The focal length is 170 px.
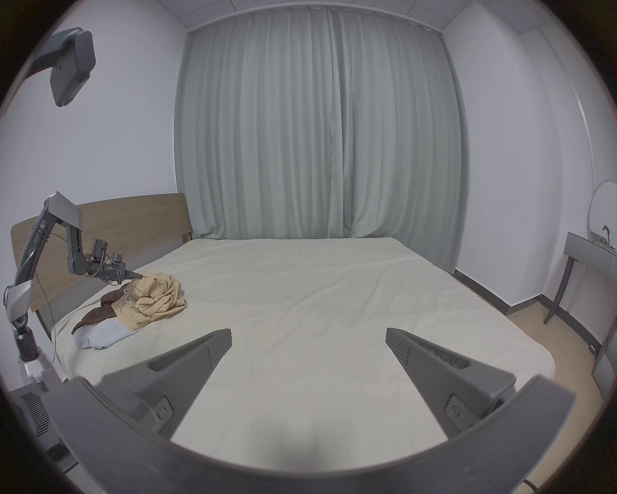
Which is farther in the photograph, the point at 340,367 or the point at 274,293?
the point at 274,293

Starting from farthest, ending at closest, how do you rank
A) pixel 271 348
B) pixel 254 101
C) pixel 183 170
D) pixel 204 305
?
pixel 183 170 → pixel 254 101 → pixel 204 305 → pixel 271 348

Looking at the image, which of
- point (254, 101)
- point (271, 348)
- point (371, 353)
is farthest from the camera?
point (254, 101)

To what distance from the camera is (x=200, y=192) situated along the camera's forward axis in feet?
4.409

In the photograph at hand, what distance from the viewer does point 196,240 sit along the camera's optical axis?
4.739ft

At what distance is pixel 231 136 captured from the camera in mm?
1220

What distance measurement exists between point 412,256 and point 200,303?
1.200 m

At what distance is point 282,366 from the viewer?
339mm

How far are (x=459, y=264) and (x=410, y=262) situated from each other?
3.454ft

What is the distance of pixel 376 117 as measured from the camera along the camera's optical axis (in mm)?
1102

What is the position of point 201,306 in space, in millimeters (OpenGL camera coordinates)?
(-402, -225, -546)

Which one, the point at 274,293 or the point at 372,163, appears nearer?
the point at 274,293

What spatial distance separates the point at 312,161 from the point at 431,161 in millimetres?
1062

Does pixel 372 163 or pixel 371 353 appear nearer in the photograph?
pixel 371 353

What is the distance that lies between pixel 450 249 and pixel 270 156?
76.22 inches

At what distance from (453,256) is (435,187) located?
73.6 cm

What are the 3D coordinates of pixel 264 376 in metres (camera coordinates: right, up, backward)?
(-0.097, -0.292, -0.312)

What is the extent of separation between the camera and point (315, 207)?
1428 mm

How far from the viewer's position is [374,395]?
0.832ft

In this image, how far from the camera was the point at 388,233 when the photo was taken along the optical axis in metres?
1.436

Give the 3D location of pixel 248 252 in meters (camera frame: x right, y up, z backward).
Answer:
(-0.417, -0.036, -1.132)

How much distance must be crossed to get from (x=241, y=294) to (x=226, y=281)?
6.14 inches

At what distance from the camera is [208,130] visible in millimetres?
1182
